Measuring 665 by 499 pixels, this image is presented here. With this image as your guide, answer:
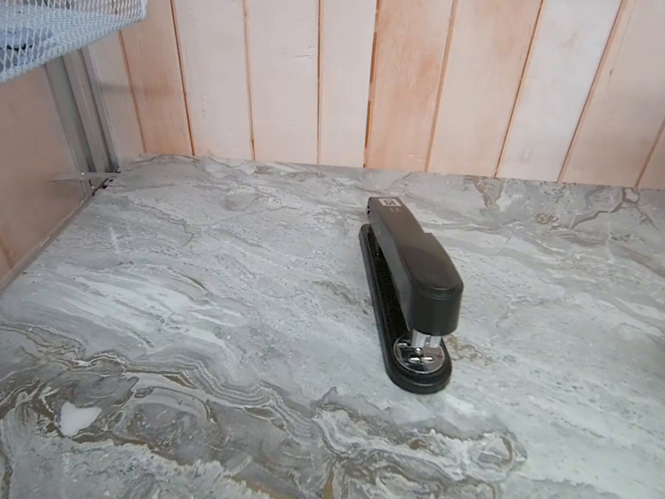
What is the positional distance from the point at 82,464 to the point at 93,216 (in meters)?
0.227

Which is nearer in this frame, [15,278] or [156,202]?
[15,278]

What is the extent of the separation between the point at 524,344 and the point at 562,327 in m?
0.033

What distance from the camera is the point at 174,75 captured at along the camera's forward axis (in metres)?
0.449

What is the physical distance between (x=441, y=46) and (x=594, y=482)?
351mm

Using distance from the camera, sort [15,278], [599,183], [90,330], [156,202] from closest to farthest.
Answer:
[90,330] → [15,278] → [156,202] → [599,183]

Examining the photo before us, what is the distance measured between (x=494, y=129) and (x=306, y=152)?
0.190 metres

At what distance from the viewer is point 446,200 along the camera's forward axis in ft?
1.343

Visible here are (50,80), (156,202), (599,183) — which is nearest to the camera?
(156,202)

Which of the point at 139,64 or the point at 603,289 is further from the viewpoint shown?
the point at 139,64

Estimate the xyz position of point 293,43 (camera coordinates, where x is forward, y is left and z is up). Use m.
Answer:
(0.429, 0.038, 0.178)

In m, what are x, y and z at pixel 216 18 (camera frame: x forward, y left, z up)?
(0.423, 0.108, 0.198)

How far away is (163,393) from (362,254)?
0.565 ft

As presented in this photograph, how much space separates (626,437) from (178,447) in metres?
0.227

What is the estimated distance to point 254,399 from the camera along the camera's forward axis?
0.763 feet

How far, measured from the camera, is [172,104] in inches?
18.28

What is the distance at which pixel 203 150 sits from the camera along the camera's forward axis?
0.485m

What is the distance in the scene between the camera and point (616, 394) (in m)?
0.246

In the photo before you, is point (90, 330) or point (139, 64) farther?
point (139, 64)

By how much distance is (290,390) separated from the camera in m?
0.238

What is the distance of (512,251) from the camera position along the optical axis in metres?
0.351

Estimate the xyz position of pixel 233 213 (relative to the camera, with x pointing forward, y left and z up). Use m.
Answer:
(0.381, 0.086, 0.028)

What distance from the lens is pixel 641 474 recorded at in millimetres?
209
